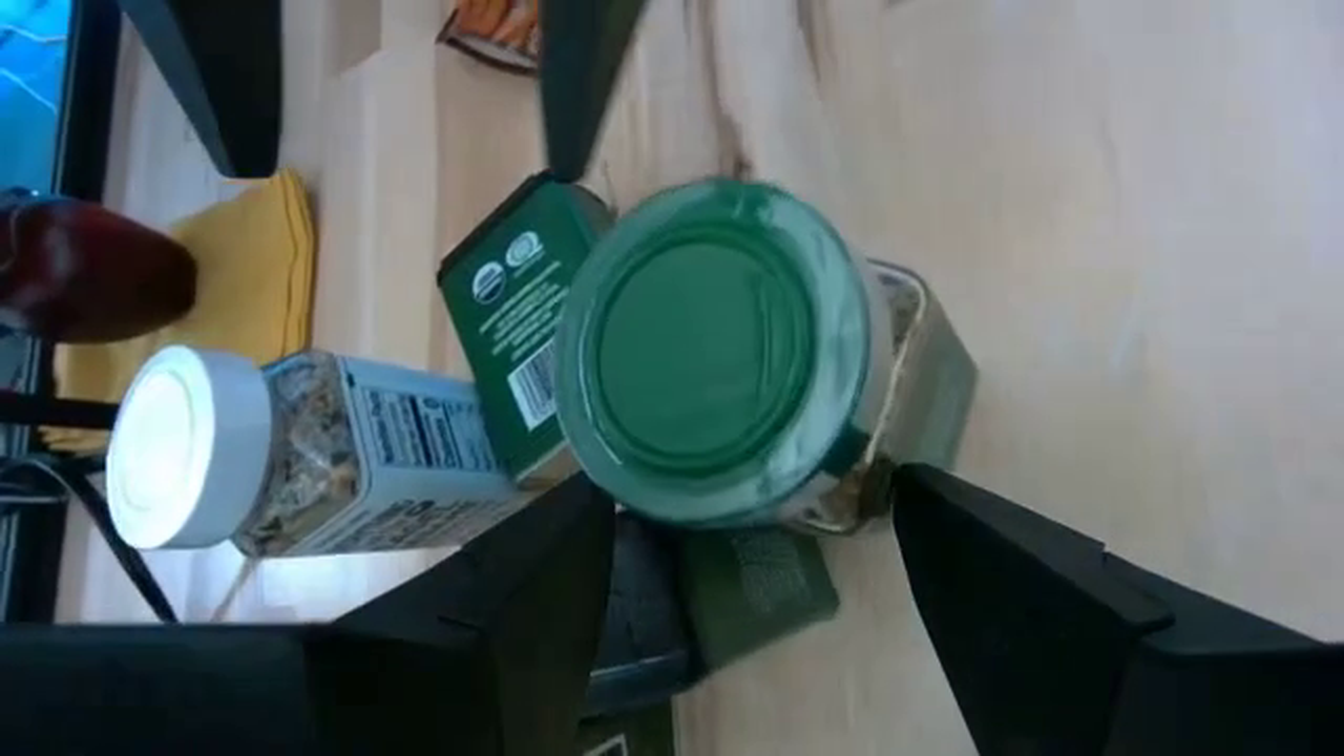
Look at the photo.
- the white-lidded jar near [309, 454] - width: 0.050 meters.
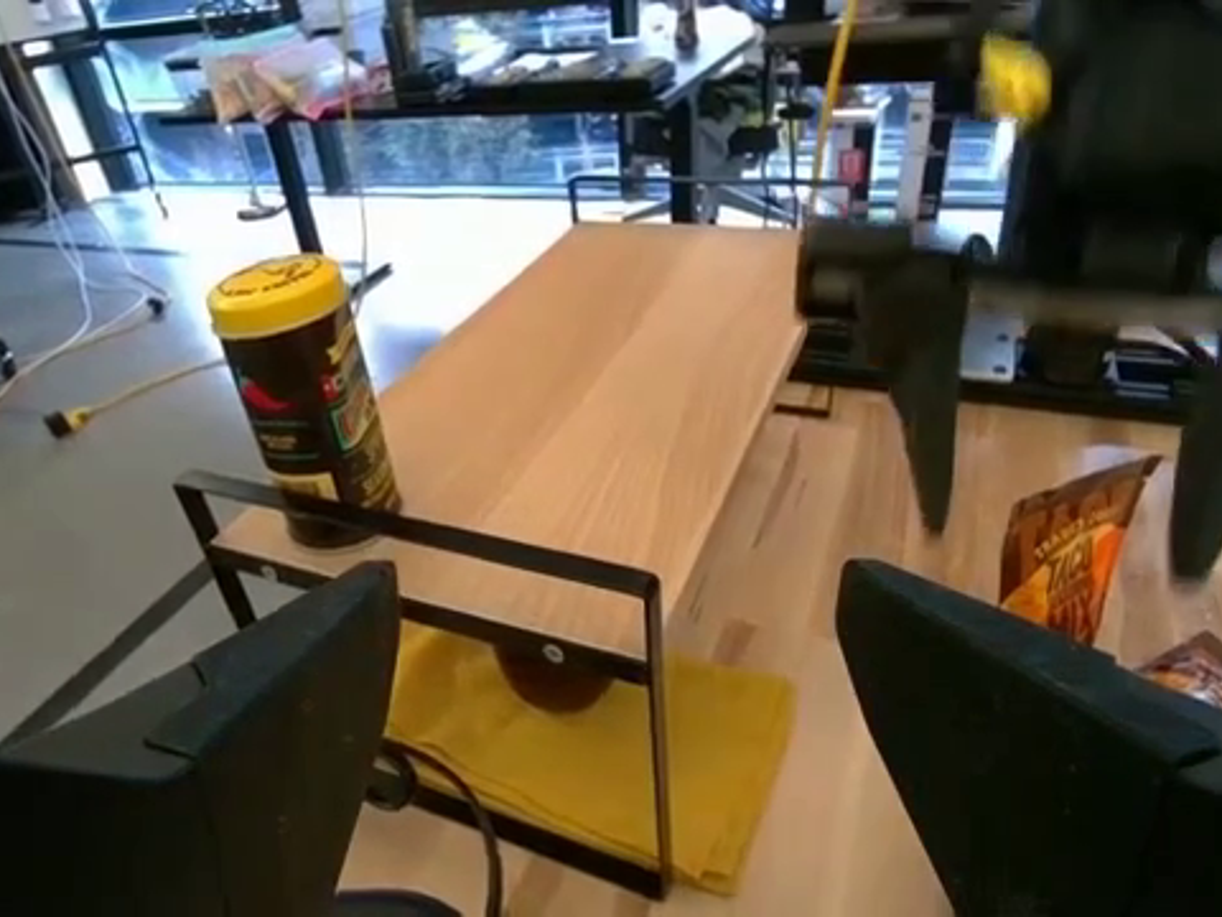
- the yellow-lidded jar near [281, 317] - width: 0.046 meters.
